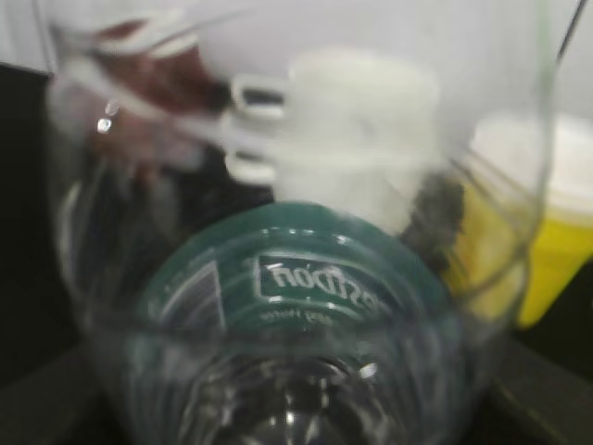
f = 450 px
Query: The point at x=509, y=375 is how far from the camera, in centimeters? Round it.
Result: approximately 7 cm
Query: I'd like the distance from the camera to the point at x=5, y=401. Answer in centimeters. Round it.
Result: approximately 6 cm
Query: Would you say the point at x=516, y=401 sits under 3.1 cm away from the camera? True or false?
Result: false
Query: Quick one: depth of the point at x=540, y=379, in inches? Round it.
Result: approximately 3 in
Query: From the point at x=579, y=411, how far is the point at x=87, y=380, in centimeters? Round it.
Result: approximately 7 cm
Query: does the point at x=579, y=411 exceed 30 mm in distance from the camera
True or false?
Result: true
